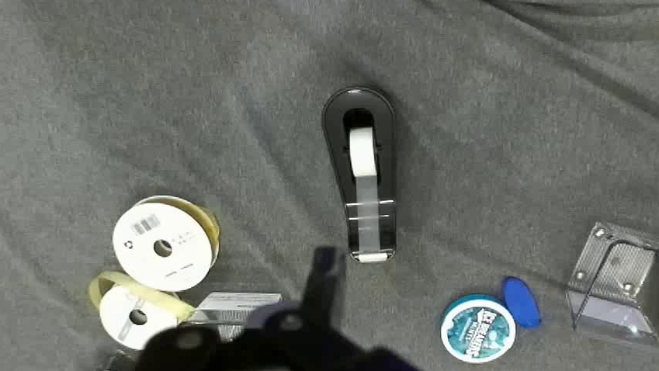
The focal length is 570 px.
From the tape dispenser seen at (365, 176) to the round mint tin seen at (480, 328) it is 8 inches.
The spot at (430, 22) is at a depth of 20 inches.
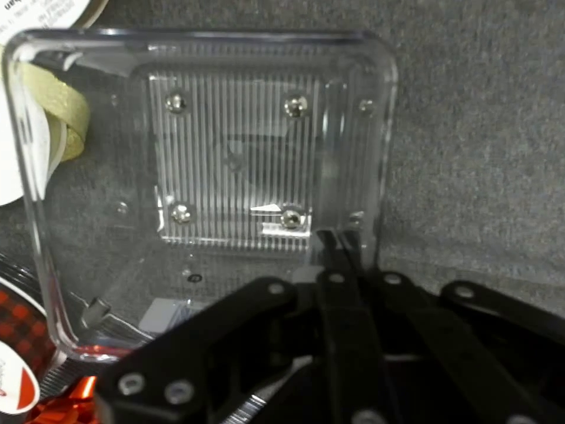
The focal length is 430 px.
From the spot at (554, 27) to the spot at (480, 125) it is 2 inches.
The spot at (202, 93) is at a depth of 7 inches.
